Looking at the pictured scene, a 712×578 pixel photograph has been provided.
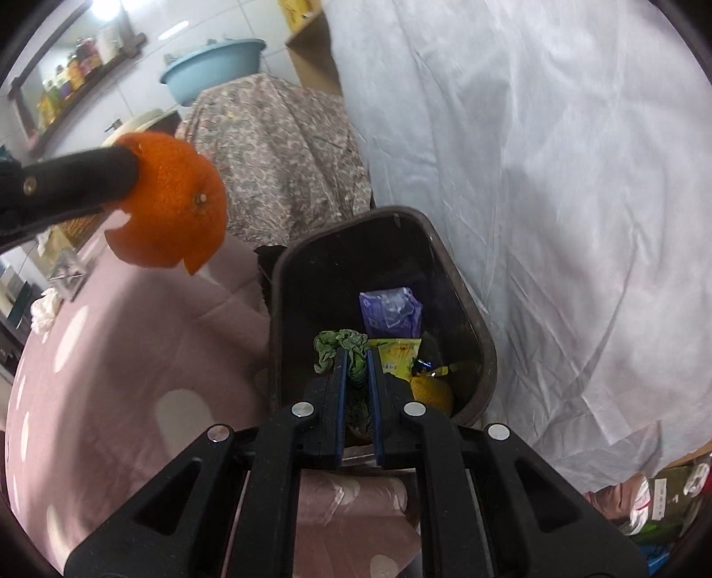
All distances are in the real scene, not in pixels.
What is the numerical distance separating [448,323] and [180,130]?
771 millimetres

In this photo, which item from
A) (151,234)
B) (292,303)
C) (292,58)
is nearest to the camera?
(151,234)

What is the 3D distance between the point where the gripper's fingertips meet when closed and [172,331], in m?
0.139

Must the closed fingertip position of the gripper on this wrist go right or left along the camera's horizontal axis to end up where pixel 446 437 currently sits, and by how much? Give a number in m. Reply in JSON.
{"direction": "right", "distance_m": 0.023}

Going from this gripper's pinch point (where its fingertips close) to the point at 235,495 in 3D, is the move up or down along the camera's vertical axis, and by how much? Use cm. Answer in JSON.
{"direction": "down", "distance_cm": 2.0}

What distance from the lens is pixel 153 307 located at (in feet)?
0.484

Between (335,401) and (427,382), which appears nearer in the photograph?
(335,401)

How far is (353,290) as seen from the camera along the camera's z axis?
0.460m

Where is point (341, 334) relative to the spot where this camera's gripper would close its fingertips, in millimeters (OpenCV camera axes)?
(-9, -13, 5)

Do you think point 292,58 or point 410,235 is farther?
point 292,58

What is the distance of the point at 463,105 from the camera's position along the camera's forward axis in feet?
0.632

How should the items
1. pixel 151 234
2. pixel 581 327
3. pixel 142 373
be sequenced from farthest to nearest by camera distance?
pixel 581 327 > pixel 142 373 > pixel 151 234

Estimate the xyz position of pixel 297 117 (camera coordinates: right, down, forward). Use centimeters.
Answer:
(-15.8, -45.2, 61.7)

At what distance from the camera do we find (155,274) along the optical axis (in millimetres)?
156

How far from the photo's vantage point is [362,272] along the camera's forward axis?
1.435 ft

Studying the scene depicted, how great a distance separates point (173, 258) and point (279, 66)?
118.2 centimetres

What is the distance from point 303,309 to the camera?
0.381 m

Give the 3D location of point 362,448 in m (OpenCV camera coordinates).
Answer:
(0.004, 0.124, 0.183)

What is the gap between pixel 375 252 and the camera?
0.411 meters

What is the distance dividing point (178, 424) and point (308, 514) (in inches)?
6.41

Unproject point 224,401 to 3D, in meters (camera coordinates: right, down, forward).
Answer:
(-0.114, 0.099, 0.201)

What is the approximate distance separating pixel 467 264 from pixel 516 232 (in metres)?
0.112

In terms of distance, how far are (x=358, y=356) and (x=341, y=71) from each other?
510 mm

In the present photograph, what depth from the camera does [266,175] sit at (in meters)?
0.666

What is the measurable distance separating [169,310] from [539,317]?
0.979 feet

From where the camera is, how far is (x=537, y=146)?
0.452ft

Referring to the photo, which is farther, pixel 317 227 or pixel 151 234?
pixel 317 227
